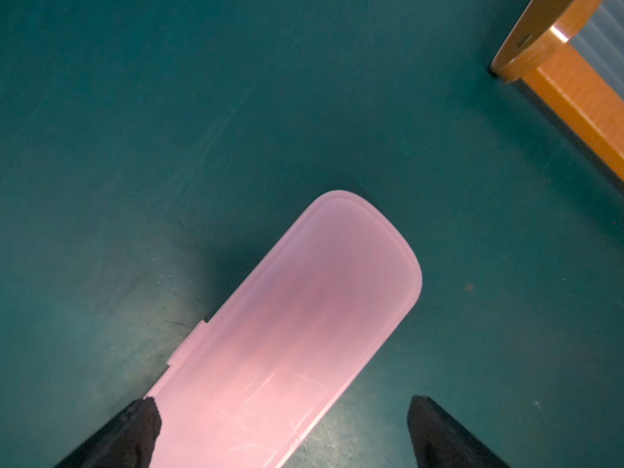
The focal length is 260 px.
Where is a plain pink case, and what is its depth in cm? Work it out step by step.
Position in the image: (299, 324)
Edges: (223, 304), (336, 400)
Span in pixels = √((336 - 223)² + (400 - 304)²) = 148 px
Real span ≈ 8.0 cm
Distance = focal length × real span / span in pixels = 260 × 8.0 / 148 = 14.1 cm
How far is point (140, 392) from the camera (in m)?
0.138
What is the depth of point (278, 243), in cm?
13.9
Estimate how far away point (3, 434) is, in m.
0.132
